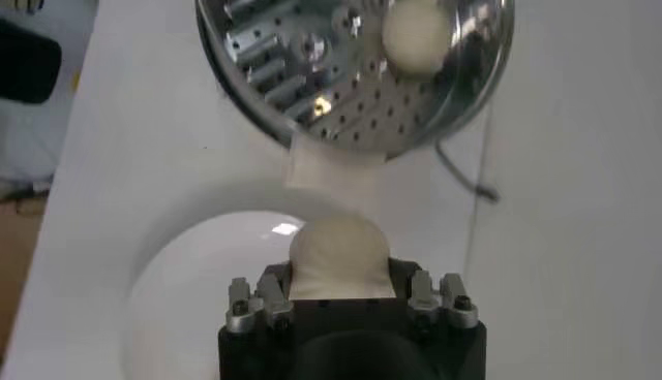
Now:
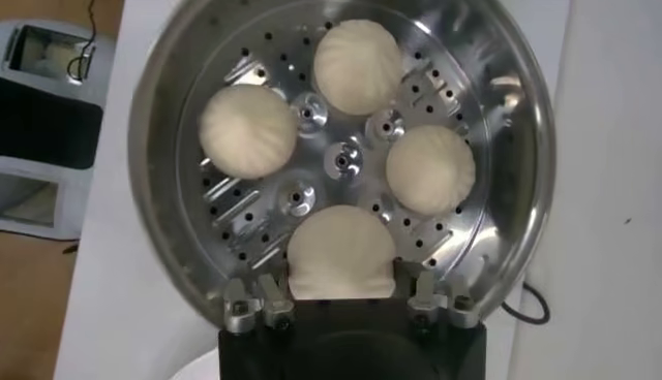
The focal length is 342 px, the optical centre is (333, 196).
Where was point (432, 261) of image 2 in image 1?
[416, 117]
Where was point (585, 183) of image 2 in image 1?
[523, 110]
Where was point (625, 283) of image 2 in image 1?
[551, 194]
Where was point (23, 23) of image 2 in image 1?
out of view
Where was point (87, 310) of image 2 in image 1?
[73, 182]
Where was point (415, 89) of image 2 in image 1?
out of view
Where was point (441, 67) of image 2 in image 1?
out of view
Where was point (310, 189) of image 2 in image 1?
[320, 42]
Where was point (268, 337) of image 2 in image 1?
on the gripper
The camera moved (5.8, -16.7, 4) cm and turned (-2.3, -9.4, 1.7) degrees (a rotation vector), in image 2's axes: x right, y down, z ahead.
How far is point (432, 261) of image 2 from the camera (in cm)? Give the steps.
In image 1: (416, 117)
Lens distortion: small
Corrected for the turn = (416, 117) rotated by (2.3, 9.4, -1.7) degrees = (477, 94)
Shift in y = 94 − 261 = -167 px
Pixels from centre = 94 − 196 = -102 px
Depth = (focal length × move down − pixels from centre × move ahead) / shift = (342 × (-16.7) − (-102) × 4) / (-167) = (-5711.4 − (-408)) / (-167) = -5303.4 / (-167) = 31.8 cm
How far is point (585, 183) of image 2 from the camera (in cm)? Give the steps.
In image 1: (523, 110)
Lens distortion: small
Corrected for the turn = (523, 110) rotated by (2.3, 9.4, -1.7) degrees = (604, 77)
Shift in y = 77 − 183 = -106 px
Pixels from centre = 77 − 196 = -119 px
Depth = (focal length × move down − pixels from centre × move ahead) / shift = (342 × (-16.7) − (-119) × 4) / (-106) = (-5711.4 − (-476)) / (-106) = -5235.4 / (-106) = 49.4 cm
